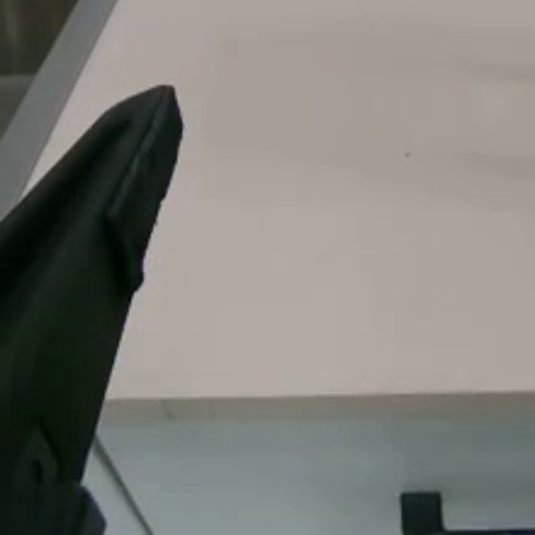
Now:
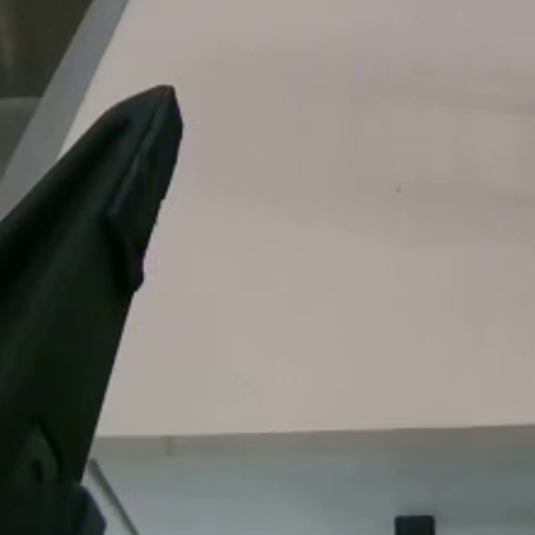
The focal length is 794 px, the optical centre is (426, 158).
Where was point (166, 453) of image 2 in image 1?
[165, 417]
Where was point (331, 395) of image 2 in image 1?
[337, 359]
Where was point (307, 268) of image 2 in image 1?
[312, 232]
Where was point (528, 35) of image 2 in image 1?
out of view
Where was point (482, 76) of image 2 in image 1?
[494, 44]
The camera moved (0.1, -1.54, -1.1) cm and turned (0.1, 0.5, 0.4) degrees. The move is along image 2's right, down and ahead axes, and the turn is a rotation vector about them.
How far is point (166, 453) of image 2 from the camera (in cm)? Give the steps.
In image 1: (165, 417)
Lens distortion: small
Corrected for the turn = (165, 417) rotated by (-0.1, -0.5, -0.4) degrees = (159, 421)
Disparity in y = 421 - 453 = -32 px
Pixels from centre = 421 - 158 = 263 px
Depth = (focal length · move down - pixels from centre · move ahead) / disparity = (794 · (-1.54) - 263 · (-1.1)) / (-32) = (-1222.76 - (-289.3)) / (-32) = -933.46 / (-32) = 29.2 cm
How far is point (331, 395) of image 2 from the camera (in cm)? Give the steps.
In image 1: (337, 359)
Lens distortion: small
Corrected for the turn = (337, 359) rotated by (-0.1, -0.5, -0.4) degrees = (331, 361)
Disparity in y = 361 - 395 = -34 px
Pixels from centre = 361 - 158 = 203 px
Depth = (focal length · move down - pixels from centre · move ahead) / disparity = (794 · (-1.54) - 203 · (-1.1)) / (-34) = (-1222.76 - (-223.3)) / (-34) = -999.46 / (-34) = 29.4 cm
